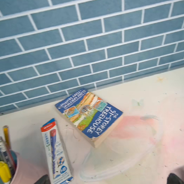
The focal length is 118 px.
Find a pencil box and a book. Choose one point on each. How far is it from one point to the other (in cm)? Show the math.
Pencil box: at (57, 156), depth ≈ 32.1 cm
Book: at (90, 114), depth ≈ 37.1 cm
Offset in the image plane ≈ 13.1 cm
Depth offset = 37.1 − 32.1 = 5.0 cm
Distance = √(offset in the image plane² + depth offset²) = √(13.1² + 5.0²) = 14.0 cm
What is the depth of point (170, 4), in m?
0.355
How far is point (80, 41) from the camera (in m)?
0.373
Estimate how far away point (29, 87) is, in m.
0.448
